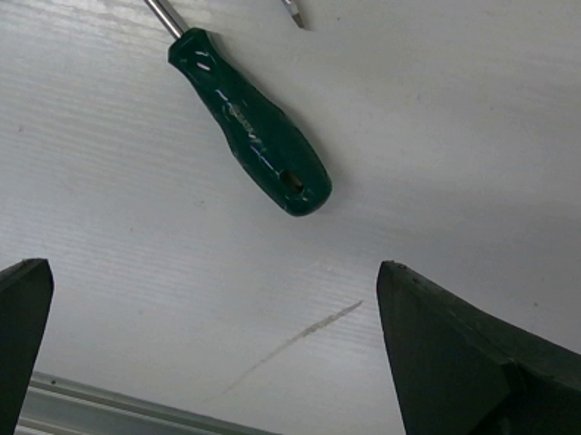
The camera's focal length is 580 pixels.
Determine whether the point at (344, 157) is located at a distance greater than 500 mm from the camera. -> no
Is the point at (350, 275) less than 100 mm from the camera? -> no
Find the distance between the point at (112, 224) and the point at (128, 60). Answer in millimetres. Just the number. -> 84
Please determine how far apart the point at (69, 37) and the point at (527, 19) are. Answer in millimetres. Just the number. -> 211
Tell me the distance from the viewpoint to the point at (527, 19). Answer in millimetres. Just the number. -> 260
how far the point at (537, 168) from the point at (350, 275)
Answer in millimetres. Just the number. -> 100
